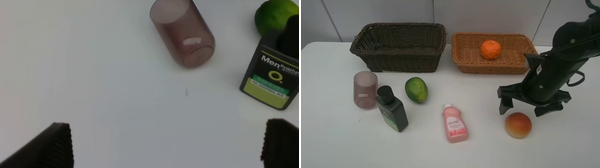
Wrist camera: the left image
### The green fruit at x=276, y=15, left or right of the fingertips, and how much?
The left-right offset of the green fruit at x=276, y=15 with respect to the end effector is 16.4 cm right.

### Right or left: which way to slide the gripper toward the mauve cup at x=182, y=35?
Aligning the TCP with the mauve cup at x=182, y=35 requires a shift to the right.

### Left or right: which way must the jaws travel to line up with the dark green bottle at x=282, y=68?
The dark green bottle at x=282, y=68 lies to the gripper's right.

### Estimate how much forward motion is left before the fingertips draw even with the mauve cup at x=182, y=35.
In the gripper's forward direction, the gap from the tips to the mauve cup at x=182, y=35 measures 28.1 cm.

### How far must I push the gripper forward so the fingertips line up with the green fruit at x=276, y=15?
Moving straight along its axis, the tool tip reaches the level of the green fruit at x=276, y=15 after 32.4 cm.

